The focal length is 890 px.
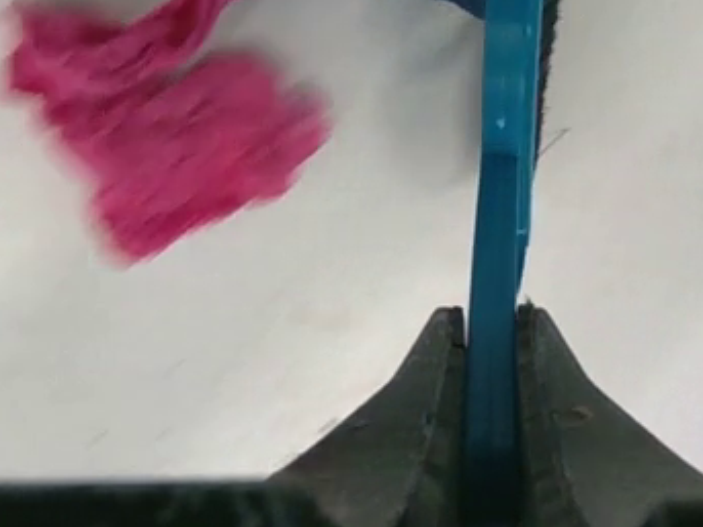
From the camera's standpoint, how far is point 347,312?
0.27 metres

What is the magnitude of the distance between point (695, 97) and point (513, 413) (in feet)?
0.66

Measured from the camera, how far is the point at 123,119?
18.9 cm

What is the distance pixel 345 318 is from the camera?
0.887ft

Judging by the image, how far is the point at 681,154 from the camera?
0.29 metres

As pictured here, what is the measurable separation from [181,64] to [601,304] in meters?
0.20

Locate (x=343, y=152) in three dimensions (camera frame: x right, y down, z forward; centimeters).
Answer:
(-0.2, -2.8, 22.5)

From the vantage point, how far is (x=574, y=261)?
303 millimetres

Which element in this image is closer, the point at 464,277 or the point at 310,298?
the point at 310,298

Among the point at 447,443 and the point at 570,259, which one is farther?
the point at 570,259

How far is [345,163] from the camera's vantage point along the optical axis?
0.23 metres

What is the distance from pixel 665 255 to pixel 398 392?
0.25 meters

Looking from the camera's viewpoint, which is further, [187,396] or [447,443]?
[187,396]

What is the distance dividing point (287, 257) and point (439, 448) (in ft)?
0.52

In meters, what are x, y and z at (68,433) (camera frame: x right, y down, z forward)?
(-0.074, 0.045, 0.254)

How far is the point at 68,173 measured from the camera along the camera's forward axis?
198mm

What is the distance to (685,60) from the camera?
0.839 feet
